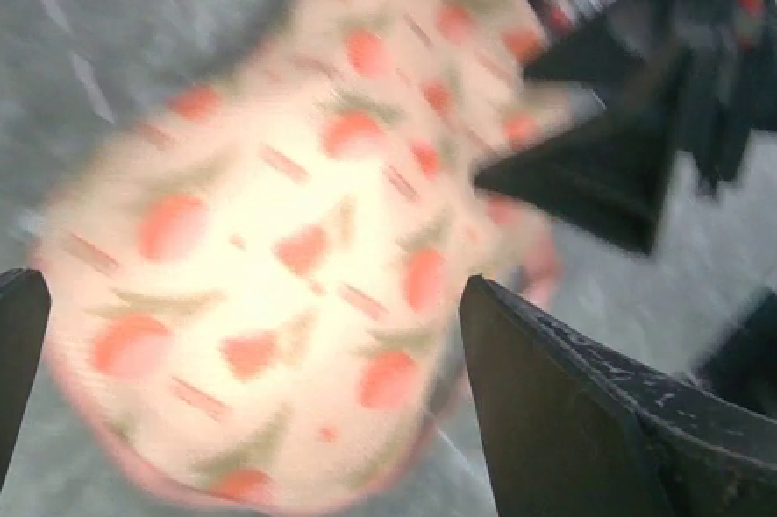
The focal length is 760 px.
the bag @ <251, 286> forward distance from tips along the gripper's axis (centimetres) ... 7.6
